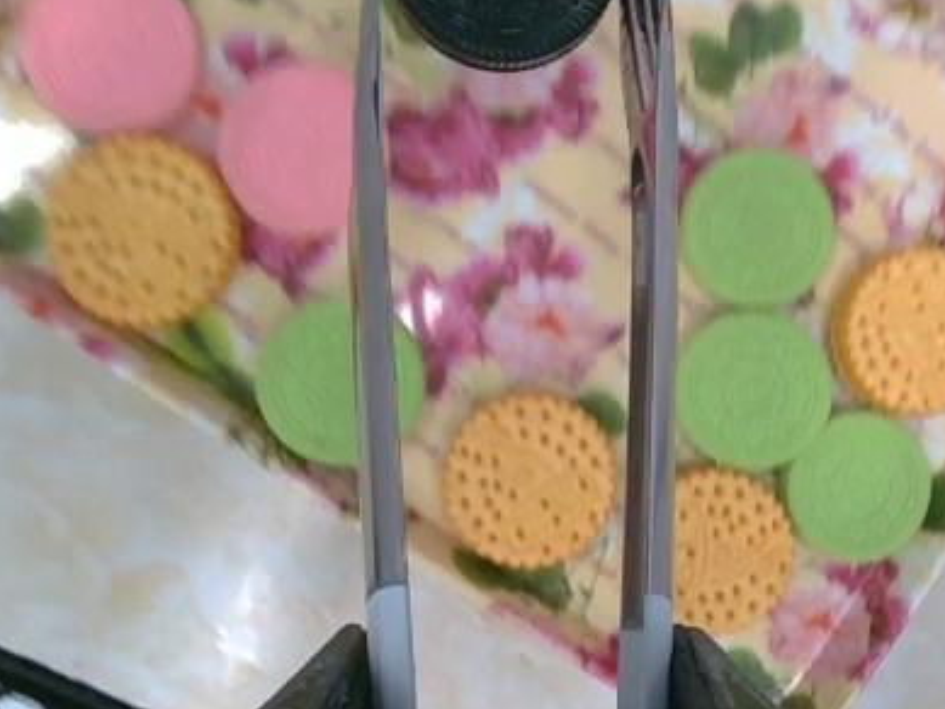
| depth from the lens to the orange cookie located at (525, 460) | 284 mm |
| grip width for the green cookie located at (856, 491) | 44 mm |
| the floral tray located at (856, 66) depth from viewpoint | 299 mm |
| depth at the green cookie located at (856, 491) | 301 mm |
